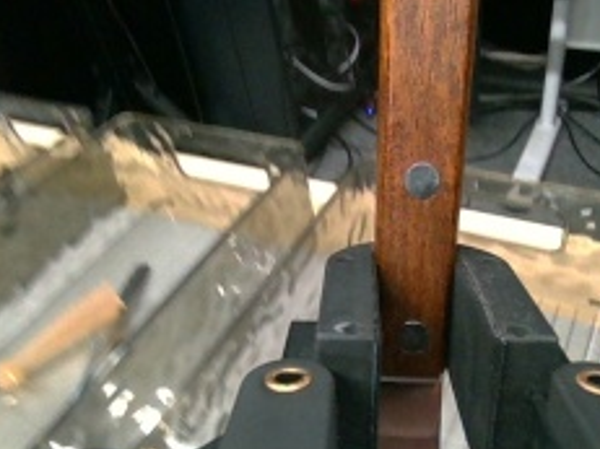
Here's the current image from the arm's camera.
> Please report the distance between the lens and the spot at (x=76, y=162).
15.8 inches
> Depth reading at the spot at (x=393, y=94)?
3.4 inches
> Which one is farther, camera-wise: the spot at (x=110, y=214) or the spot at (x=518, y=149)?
the spot at (x=518, y=149)
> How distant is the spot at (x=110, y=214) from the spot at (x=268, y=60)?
41.5 inches
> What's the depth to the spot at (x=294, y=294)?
11.6 inches
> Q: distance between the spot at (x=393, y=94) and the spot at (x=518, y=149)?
62.1 inches
